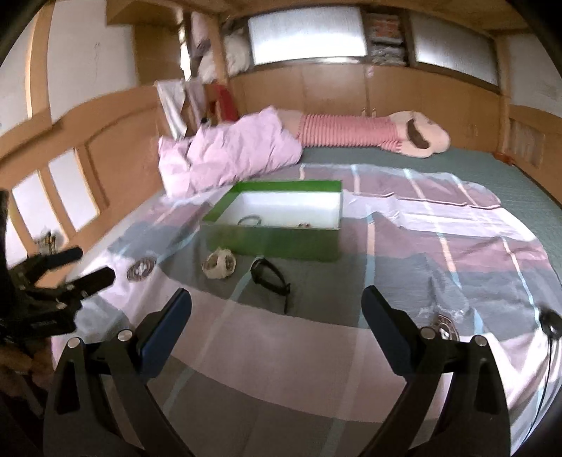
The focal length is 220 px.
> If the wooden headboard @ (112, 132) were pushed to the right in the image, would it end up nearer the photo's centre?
Yes
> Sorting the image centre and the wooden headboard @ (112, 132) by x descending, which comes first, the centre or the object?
The centre
